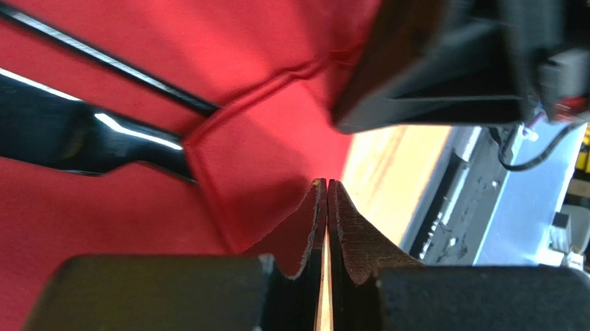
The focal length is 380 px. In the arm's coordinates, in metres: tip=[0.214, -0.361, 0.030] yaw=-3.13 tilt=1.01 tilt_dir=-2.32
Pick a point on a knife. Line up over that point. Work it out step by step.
Knife: pixel (22, 122)
Going straight down, the gripper lands at: (294, 181)
Offset right in the picture ≈ -0.090 m
Offset up in the picture ≈ 0.036 m
Picture right, in the arm's axes = (cos(yaw), sin(yaw)) = (cos(-3.13), sin(-3.13)) = (-1.000, -0.012)
Picture up, in the arm's axes = (-sin(yaw), cos(yaw)) = (0.012, -1.000)
Move = offset right * picture right + offset up * picture up = -0.090 * (-1.000, -0.012) + 0.036 * (0.012, -1.000) = (0.090, -0.035) m
Goal = tip + move = (0.214, -0.361) + (0.090, -0.035) = (0.304, -0.396) m
Length of the move = sqrt(0.090^2 + (-0.035)^2) = 0.097 m
Lined up before the move (within 0.02 m)? 0.097 >= 0.02, so no
